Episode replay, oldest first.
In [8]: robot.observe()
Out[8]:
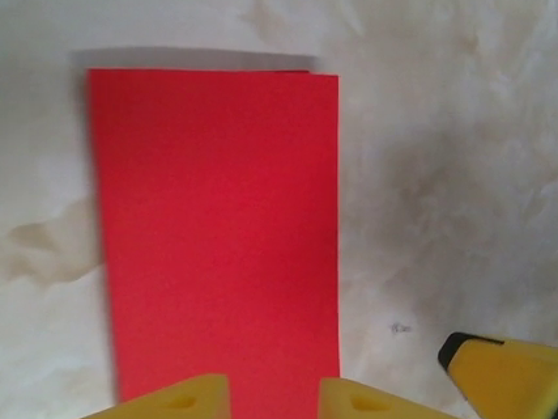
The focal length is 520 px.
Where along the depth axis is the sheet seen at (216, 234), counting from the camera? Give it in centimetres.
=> 19.3 centimetres
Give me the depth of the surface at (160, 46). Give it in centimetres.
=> 17.6 centimetres
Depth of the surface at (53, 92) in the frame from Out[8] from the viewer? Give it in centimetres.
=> 15.7 centimetres
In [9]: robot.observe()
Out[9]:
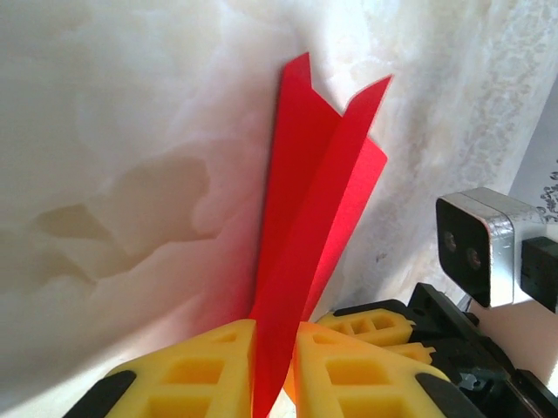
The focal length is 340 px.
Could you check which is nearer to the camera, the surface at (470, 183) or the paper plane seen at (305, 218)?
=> The paper plane seen at (305, 218)
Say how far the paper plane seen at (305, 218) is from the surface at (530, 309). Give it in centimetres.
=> 11.1 centimetres
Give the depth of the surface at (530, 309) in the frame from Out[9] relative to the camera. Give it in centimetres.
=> 13.9 centimetres
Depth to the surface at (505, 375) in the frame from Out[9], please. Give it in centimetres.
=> 13.6 centimetres
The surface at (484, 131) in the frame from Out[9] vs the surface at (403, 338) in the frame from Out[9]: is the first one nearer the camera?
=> No
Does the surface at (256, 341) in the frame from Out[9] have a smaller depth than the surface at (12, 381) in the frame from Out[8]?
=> Yes
